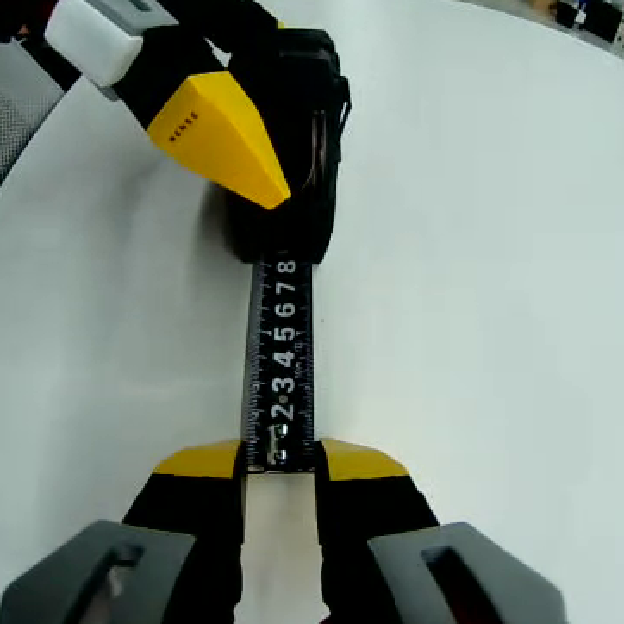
How wide must the gripper open to fit around the tape measure seen at (x=278, y=416) in inches?
Answer: 0.9
